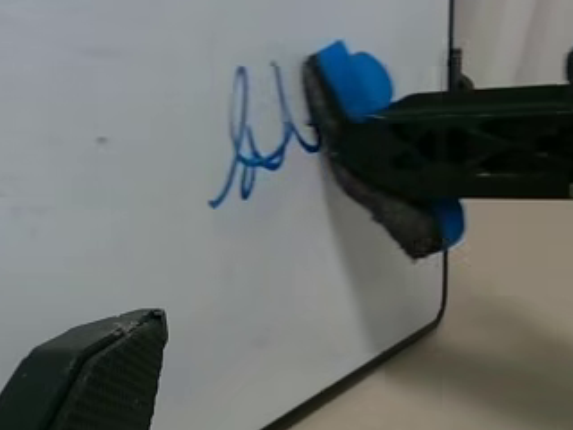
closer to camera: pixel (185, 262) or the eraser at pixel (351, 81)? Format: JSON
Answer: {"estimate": "pixel (185, 262)"}
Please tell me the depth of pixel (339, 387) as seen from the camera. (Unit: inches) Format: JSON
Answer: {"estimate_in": 9.4}
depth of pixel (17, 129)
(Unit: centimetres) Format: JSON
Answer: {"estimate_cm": 13.7}
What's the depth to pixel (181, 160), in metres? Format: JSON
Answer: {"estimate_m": 0.171}
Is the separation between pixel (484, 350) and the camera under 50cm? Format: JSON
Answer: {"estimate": true}
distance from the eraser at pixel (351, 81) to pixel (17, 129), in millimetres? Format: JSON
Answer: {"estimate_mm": 97}
